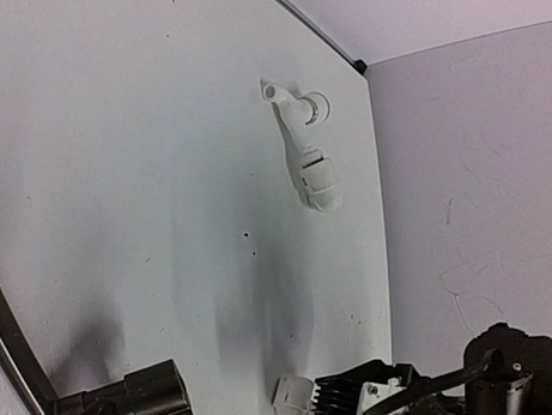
Input: How much distance separates the camera from the surface at [272, 266]? In inches, please.
Output: 15.5 inches, roughly.
Input: If you measured from the camera, would the surface at [499, 56] or the surface at [113, 112] be closer?
Output: It looks like the surface at [113, 112] is nearer.
Input: Which is the closer of the two, the surface at [157, 227] or the surface at [424, 162]?
Output: the surface at [157, 227]
Input: Depth estimate for the surface at [244, 310], please. In inches, please.
Output: The surface at [244, 310] sits about 13.7 inches away.
Input: What's the camera depth reading for the surface at [291, 2]? In inches, please.
Output: Looks like 21.7 inches.
